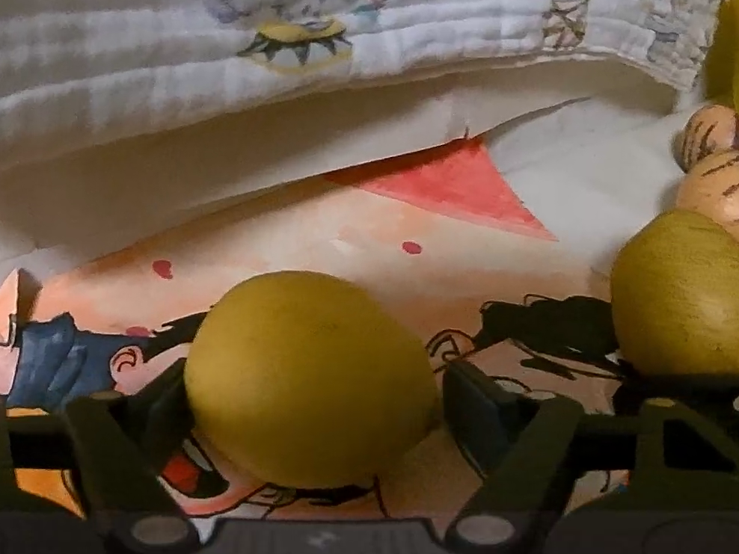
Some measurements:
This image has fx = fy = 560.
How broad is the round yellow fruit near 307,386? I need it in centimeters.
A gripper closing on the round yellow fruit near 307,386 needs an opening of about 5.8 cm.

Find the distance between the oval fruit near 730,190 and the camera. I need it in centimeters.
In camera coordinates, the oval fruit near 730,190 has a depth of 18.7 cm.

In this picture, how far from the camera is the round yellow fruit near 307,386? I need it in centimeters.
The depth at the round yellow fruit near 307,386 is 11.7 cm.

